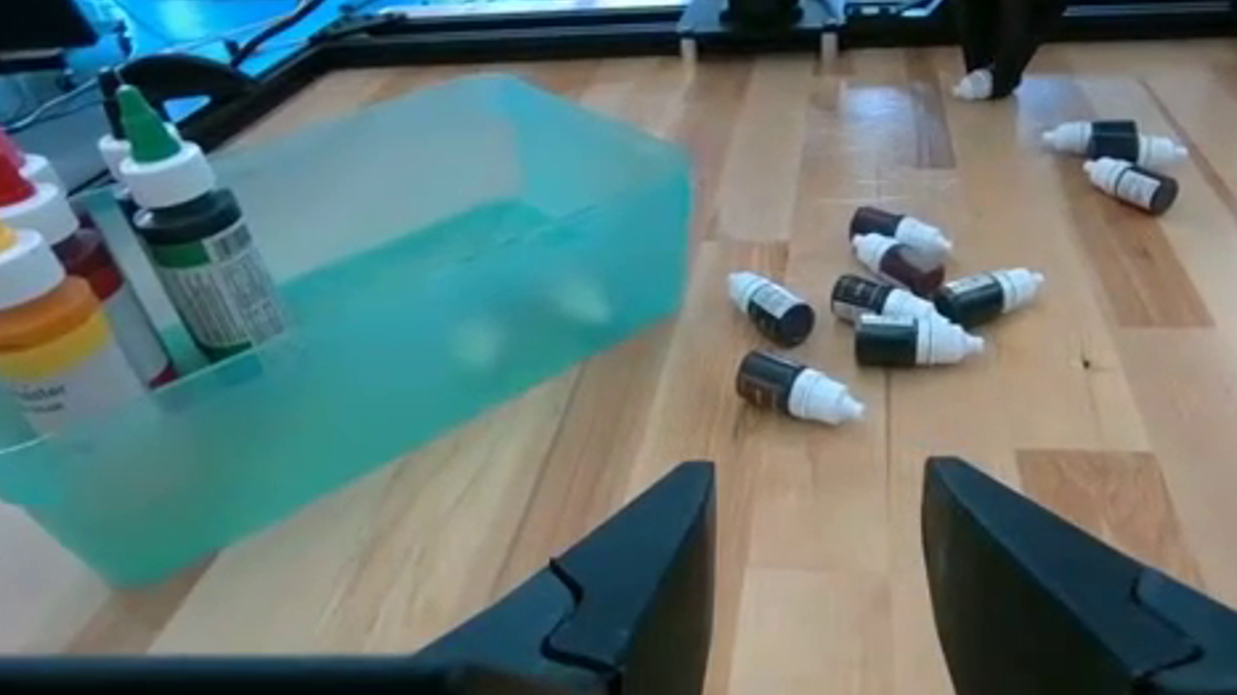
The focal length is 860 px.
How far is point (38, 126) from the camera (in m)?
3.021
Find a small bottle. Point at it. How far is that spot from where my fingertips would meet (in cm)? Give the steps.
Where the fingertips would meet: at (825, 502), depth ≈ 11.0 cm
Small bottle: at (779, 385), depth ≈ 30.9 cm
Ahead = object depth - fingertip depth = 30.9 - 11.0 = 19.9 cm
Right of the fingertips ≈ 0.2 cm
Down from the fingertips ≈ -0.7 cm
Distance = √(ahead² + right² + down²) = √(19.9² + 0.2² + (-0.7)²) = 19.9 cm
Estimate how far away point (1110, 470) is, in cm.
28.4
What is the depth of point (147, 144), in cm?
30.2
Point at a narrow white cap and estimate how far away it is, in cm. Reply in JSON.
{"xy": [171, 181], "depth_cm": 30.5}
